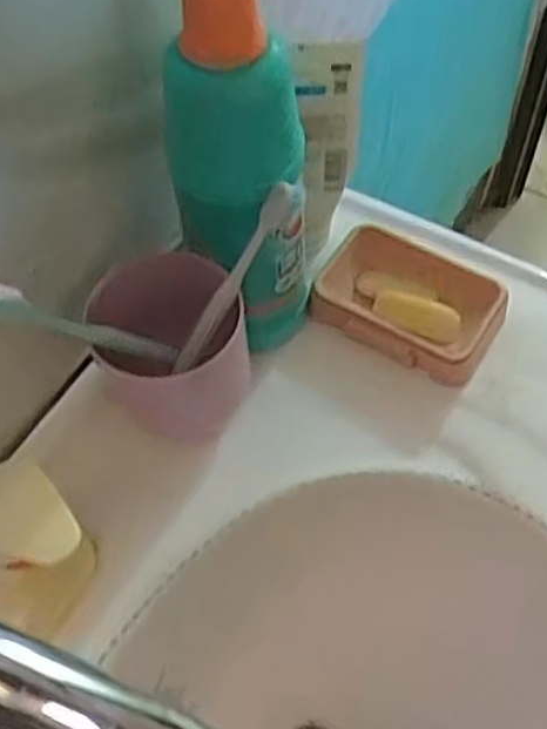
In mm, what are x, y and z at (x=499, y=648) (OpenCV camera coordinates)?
(163, 205, 590)

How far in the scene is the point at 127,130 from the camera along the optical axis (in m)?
0.473

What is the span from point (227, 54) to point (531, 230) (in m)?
1.231

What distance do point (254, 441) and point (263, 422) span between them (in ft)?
0.044

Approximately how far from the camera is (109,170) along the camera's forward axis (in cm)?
48.5

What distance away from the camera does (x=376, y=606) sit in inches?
23.69

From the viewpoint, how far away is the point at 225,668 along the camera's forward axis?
600mm

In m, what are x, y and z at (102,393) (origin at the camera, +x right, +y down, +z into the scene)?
(-0.101, 0.018, 0.501)

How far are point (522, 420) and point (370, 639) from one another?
0.665ft

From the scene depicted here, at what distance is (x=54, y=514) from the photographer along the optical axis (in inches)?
15.87

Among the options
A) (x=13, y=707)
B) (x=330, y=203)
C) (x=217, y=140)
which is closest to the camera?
(x=13, y=707)

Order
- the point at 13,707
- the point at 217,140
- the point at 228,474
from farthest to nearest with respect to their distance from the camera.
the point at 228,474, the point at 217,140, the point at 13,707

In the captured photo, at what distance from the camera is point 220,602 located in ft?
1.958

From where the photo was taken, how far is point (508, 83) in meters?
1.326

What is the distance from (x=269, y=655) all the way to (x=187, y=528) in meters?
0.146

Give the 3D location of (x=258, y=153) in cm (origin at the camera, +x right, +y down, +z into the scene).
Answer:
(-0.7, -11.0, 44.6)

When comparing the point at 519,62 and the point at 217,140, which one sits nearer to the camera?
the point at 217,140

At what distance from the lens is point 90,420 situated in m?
0.506

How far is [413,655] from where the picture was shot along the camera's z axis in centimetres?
60.5

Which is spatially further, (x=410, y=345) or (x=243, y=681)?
(x=243, y=681)

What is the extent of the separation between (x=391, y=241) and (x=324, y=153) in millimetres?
74

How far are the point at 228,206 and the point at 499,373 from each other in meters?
0.211

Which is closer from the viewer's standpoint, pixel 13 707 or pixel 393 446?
pixel 13 707
